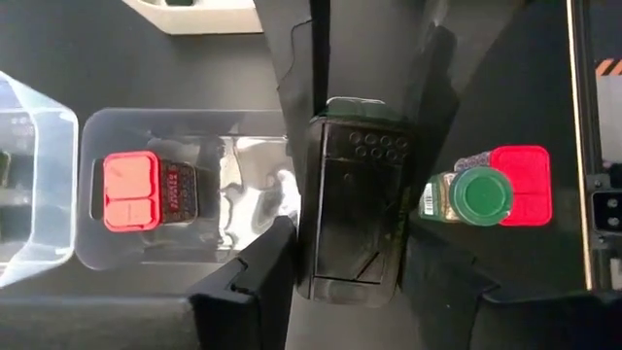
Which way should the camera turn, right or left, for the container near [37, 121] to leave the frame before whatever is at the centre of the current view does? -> right
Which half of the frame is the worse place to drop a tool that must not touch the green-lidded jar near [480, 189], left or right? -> right
